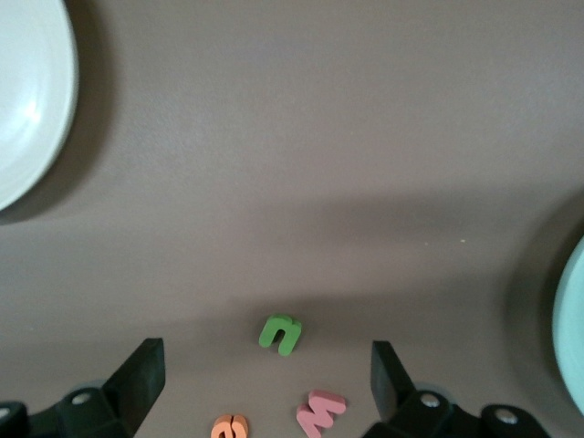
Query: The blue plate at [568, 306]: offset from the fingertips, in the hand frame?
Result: right 17.2 centimetres, up 0.5 centimetres, forward 4.0 centimetres
